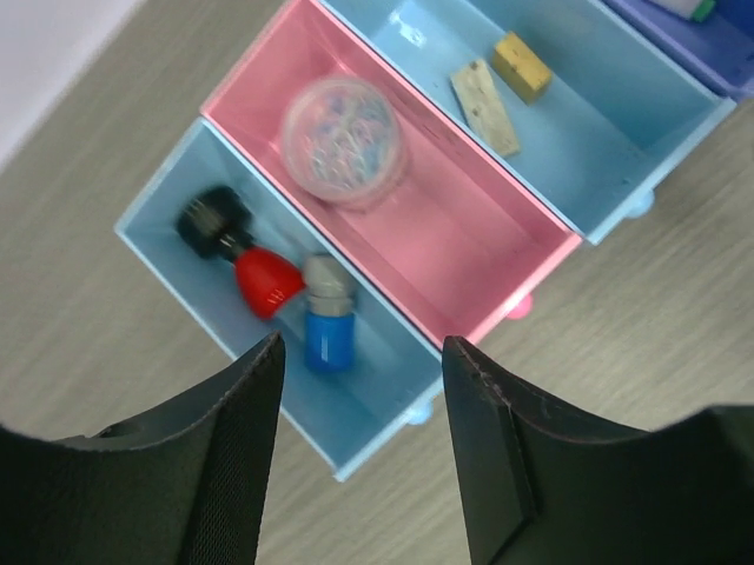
Query: How long does the yellow eraser seen at (527,75) measure from end to end? Reply in plain English.
Result: It's about 0.034 m long.
Query: Tell me how far into the scene the pink tray seen at (460,244) sits, measured from the camera. Reply in plain English.
Result: I'd estimate 0.266 m.
Query: The yellow eraser seen at (527,75) — how wide is it in reality? Reply in plain English.
Result: The yellow eraser seen at (527,75): about 0.019 m.
